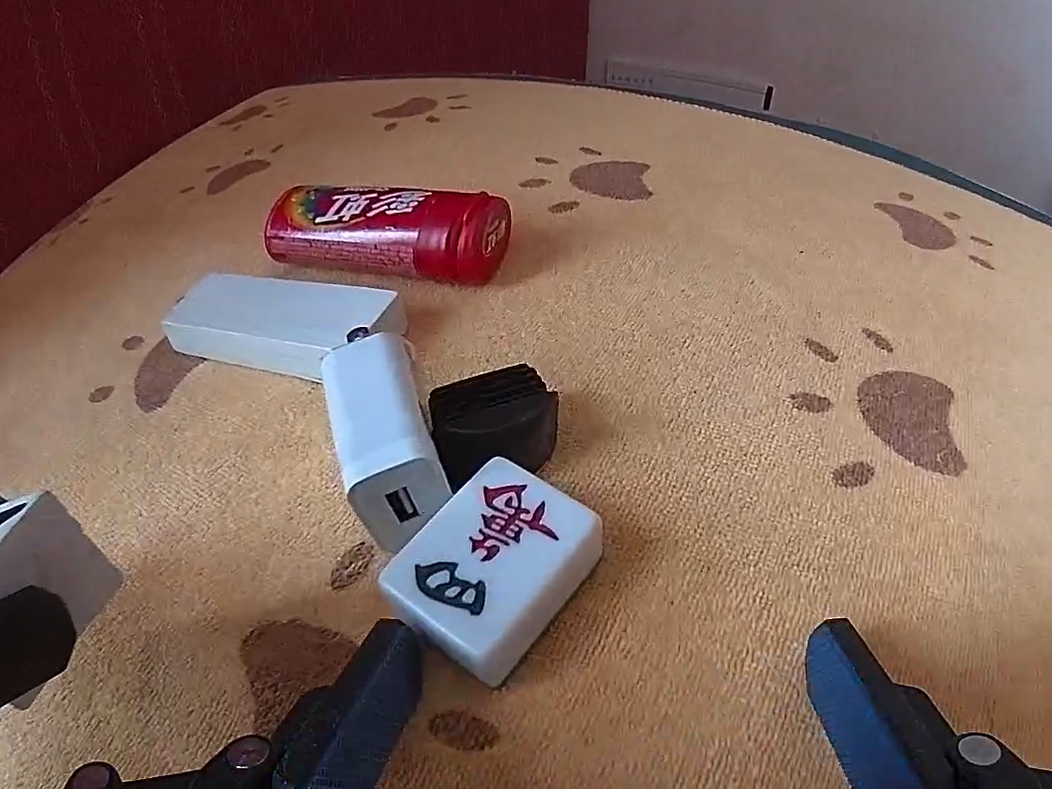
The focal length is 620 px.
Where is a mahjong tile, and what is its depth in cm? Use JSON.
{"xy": [492, 565], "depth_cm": 11.5}
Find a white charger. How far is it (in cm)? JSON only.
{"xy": [383, 451], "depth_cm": 11.7}
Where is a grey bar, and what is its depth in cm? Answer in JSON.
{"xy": [281, 325], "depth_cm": 16.3}
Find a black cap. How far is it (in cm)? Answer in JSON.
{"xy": [497, 421], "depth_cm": 13.7}
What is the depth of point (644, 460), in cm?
15.6
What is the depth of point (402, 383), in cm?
13.0
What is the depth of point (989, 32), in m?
0.907
